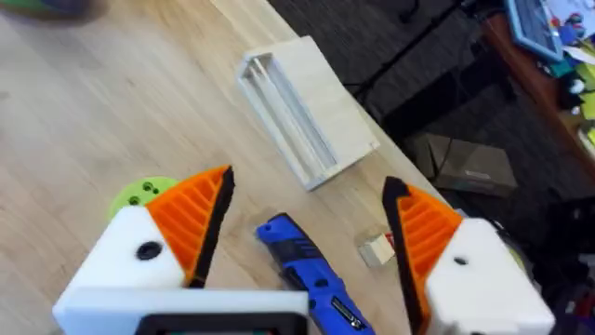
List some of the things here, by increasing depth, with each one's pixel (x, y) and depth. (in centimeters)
1. lime green disc: [140, 192]; 34.1 cm
2. small wooden block: [377, 251]; 42.9 cm
3. small wooden block: [318, 127]; 43.1 cm
4. cardboard box: [469, 167]; 187.6 cm

